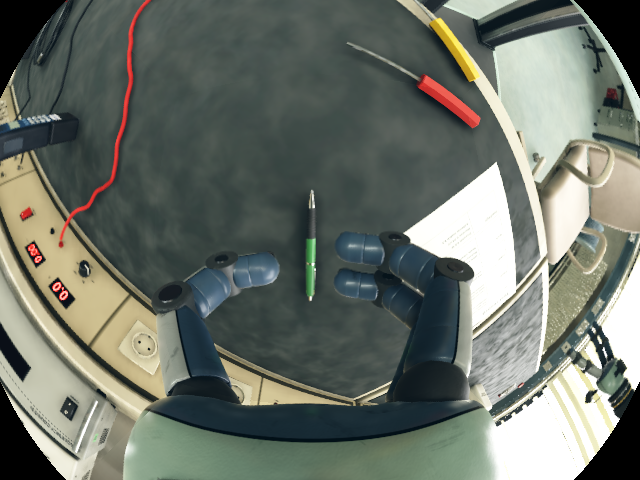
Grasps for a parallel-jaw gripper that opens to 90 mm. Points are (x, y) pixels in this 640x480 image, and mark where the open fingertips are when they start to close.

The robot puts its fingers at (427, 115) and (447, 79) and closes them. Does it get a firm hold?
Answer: Yes

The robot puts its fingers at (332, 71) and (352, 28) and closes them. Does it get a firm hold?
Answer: No

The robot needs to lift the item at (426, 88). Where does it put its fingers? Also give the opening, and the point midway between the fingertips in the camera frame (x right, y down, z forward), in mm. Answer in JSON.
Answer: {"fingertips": [[411, 96], [423, 69]], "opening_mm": 38, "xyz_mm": [99, -159, 155]}

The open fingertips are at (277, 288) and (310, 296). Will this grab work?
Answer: No

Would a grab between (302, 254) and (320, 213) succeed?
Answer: No

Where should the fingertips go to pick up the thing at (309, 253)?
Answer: [[296, 252], [325, 252]]

